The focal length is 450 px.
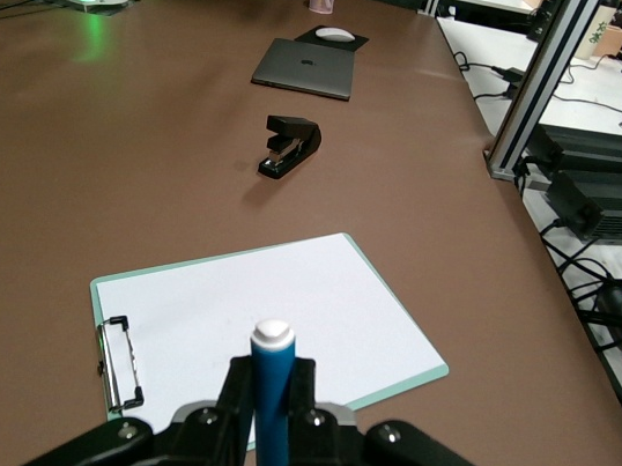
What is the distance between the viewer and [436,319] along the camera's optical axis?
0.499m

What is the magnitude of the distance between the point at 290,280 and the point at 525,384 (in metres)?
0.264

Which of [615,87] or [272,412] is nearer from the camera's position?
[272,412]

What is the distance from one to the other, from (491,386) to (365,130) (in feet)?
1.743

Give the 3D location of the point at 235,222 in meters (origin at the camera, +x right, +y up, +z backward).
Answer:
(-0.097, 0.014, -0.572)

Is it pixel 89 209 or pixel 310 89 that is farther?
pixel 310 89

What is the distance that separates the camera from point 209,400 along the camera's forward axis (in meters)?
0.151

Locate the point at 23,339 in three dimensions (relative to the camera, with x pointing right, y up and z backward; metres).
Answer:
(-0.258, -0.096, -0.397)

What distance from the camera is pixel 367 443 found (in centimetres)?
11.2

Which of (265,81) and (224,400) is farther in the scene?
(265,81)

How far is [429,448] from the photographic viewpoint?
106 mm

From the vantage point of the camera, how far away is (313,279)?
513 mm

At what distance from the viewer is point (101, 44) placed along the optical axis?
0.961m

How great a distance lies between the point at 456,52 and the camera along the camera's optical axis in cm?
137.3

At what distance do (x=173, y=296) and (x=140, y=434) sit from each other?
36.3 centimetres

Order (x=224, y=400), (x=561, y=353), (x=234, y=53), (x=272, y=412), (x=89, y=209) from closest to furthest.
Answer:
(x=224, y=400) → (x=272, y=412) → (x=561, y=353) → (x=89, y=209) → (x=234, y=53)

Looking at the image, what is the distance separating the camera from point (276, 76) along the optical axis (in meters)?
0.948

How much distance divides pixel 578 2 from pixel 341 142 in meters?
0.396

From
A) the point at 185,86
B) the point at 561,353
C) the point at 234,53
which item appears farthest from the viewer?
the point at 234,53

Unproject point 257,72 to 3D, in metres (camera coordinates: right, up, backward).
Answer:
(-0.116, 0.346, -0.954)

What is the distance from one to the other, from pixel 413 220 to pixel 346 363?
275 millimetres

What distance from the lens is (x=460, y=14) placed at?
235.8 cm

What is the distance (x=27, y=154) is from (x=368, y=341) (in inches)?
20.69
